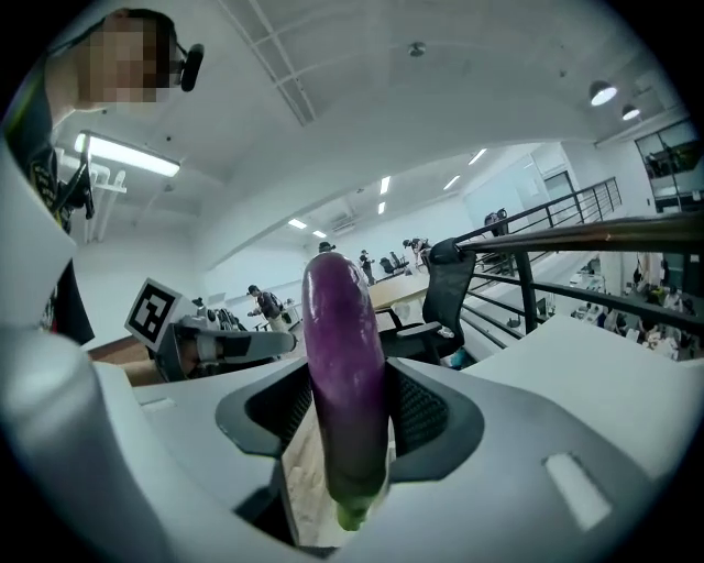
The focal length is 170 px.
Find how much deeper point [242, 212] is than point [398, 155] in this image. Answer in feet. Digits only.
1.0
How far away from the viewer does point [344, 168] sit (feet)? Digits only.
6.7
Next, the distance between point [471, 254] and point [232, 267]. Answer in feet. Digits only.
13.6
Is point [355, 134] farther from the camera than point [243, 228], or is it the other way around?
point [243, 228]
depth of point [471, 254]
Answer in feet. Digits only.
2.9
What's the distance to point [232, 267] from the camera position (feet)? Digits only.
10.7
